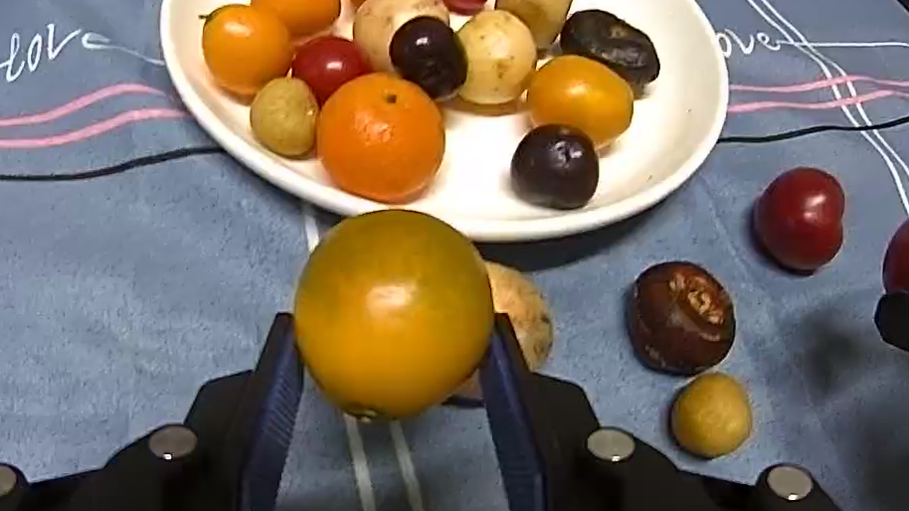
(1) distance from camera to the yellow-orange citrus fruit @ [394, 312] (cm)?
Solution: 9.7
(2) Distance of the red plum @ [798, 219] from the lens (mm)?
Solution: 199
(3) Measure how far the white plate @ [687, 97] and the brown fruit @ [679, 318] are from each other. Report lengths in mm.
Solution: 114
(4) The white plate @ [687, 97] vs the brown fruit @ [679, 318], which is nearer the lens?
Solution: brown fruit
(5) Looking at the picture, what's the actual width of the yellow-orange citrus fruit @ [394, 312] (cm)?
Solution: 3.5
